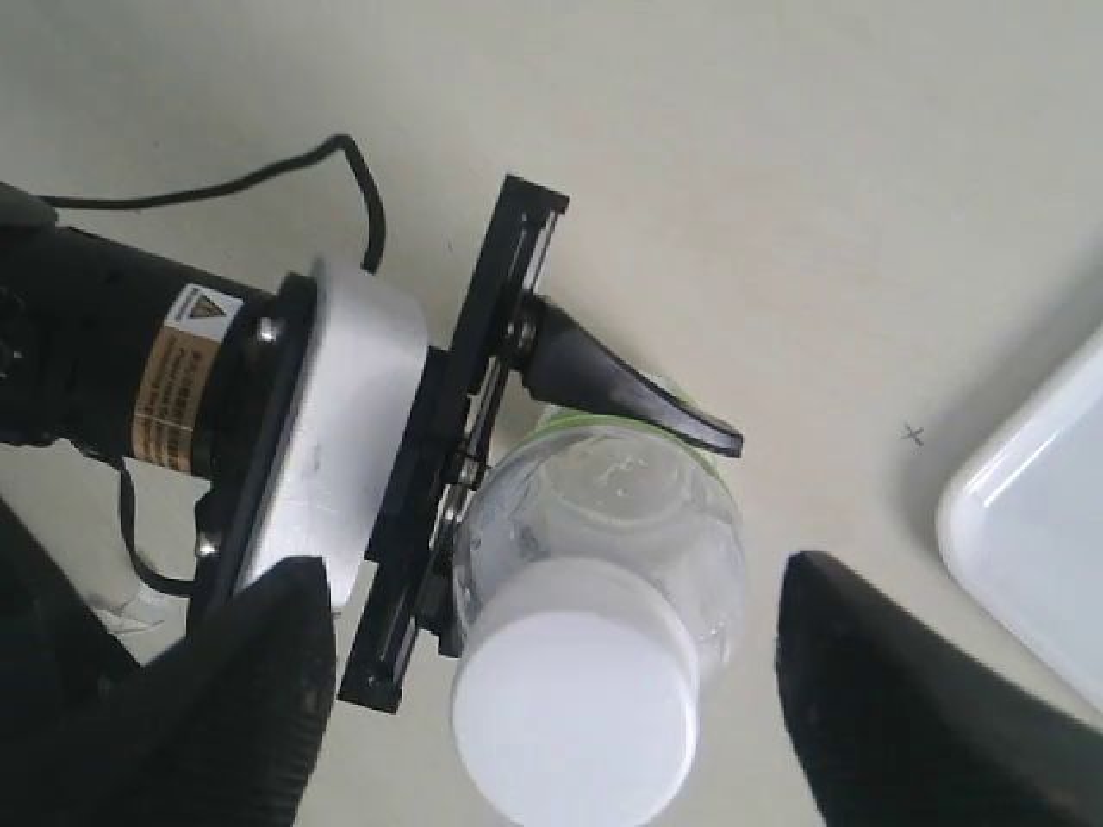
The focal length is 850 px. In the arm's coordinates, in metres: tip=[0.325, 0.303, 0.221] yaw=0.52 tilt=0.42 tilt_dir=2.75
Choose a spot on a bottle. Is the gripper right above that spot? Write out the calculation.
Bottle: at (598, 560)
Spot straight below the gripper: (590, 581)
Error right in the picture ≈ -0.001 m
Error up in the picture ≈ 0.002 m
Picture right, in the arm's axes = (cos(yaw), sin(yaw)) = (cos(0.52), sin(0.52)) = (0.868, 0.497)
Picture up, in the arm's axes = (-sin(yaw), cos(yaw)) = (-0.497, 0.868)
Move = error right × picture right + error up × picture up = -0.001 × (0.868, 0.497) + 0.002 × (-0.497, 0.868) = (-0.002, 0.001) m
New position = tip + move = (0.325, 0.303) + (-0.002, 0.001) = (0.323, 0.304) m
Length of the move = √((-0.002)² + 0.001²) = 0.002 m
Lined up (within 0.02 m)? 0.002 < 0.02, so yes
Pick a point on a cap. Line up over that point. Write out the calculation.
Cap: at (576, 679)
Spot straight below the gripper: (590, 581)
Error right in the picture ≈ -0.001 m
Error up in the picture ≈ -0.013 m
Picture right, in the arm's axes = (cos(yaw), sin(yaw)) = (cos(0.52), sin(0.52)) = (0.868, 0.497)
Picture up, in the arm's axes = (-sin(yaw), cos(yaw)) = (-0.497, 0.868)
Move = error right × picture right + error up × picture up = -0.001 × (0.868, 0.497) + (-0.013) × (-0.497, 0.868) = (0.006, -0.012) m
New position = tip + move = (0.325, 0.303) + (0.006, -0.012) = (0.331, 0.291) m
Length of the move = √(0.006² + (-0.012)²) = 0.013 m
Lined up before the move (within 0.02 m)? 0.013 < 0.02, so yes
